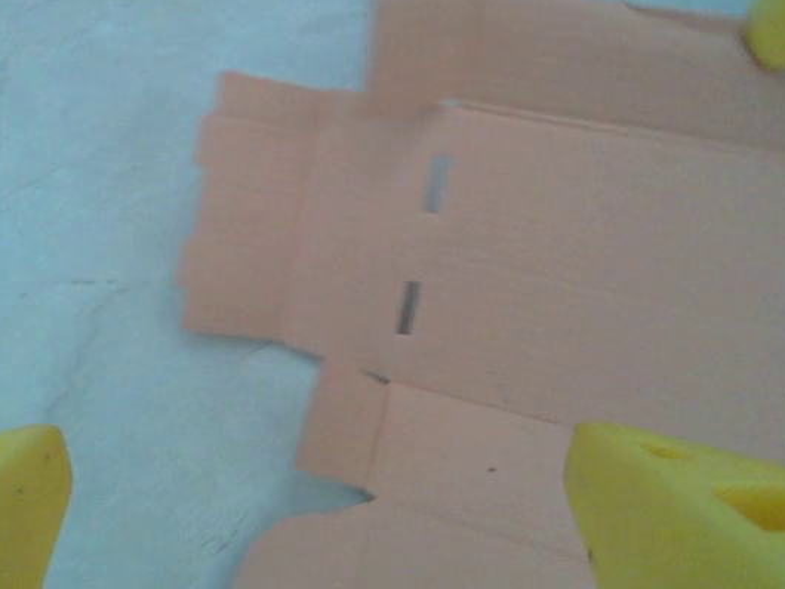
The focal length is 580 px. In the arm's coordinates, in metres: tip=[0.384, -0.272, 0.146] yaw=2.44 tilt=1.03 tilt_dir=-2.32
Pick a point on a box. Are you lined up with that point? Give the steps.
Box: pixel (557, 264)
Going straight down, the gripper lands at: (282, 538)
Error right in the image ≈ 0.088 m
Error up in the image ≈ 0.077 m
Image right, in the arm's axes = (cos(yaw), sin(yaw)) = (cos(2.44), sin(2.44)) = (-0.764, 0.645)
Image up, in the arm's axes = (-sin(yaw), cos(yaw)) = (-0.645, -0.764)
Move = error right * image right + error up * image up = 0.088 * (-0.764, 0.645) + 0.077 * (-0.645, -0.764) = (-0.117, -0.002) m
Target = tip + move = (0.384, -0.272) + (-0.117, -0.002) = (0.267, -0.274) m
Length of the move = sqrt((-0.117)^2 + (-0.002)^2) = 0.117 m
Lined up (within 0.02 m)? 0.117 >= 0.02, so no
